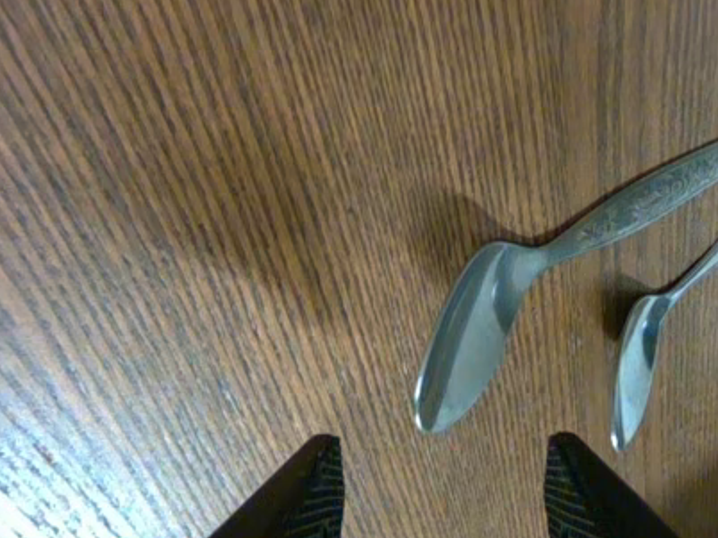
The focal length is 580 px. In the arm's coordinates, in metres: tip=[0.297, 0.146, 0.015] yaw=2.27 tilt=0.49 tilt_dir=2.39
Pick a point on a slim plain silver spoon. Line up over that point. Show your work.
Slim plain silver spoon: at (647, 313)
Spot straight below the gripper: (377, 374)
Gap right in the image ≈ 0.072 m
Gap up in the image ≈ -0.002 m
Image right, in the arm's axes = (cos(yaw), sin(yaw)) = (cos(2.27), sin(2.27)) = (-0.644, 0.765)
Image up, in the arm's axes = (-sin(yaw), cos(yaw)) = (-0.765, -0.644)
Move = gap right * image right + gap up * image up = 0.072 * (-0.644, 0.765) + (-0.002) * (-0.765, -0.644) = (-0.045, 0.056) m
New position = tip + move = (0.297, 0.146) + (-0.045, 0.056) = (0.252, 0.202) m
Length of the move = sqrt((-0.045)^2 + 0.056^2) = 0.072 m
Lined up before the move (within 0.02 m)? 0.072 >= 0.02, so no
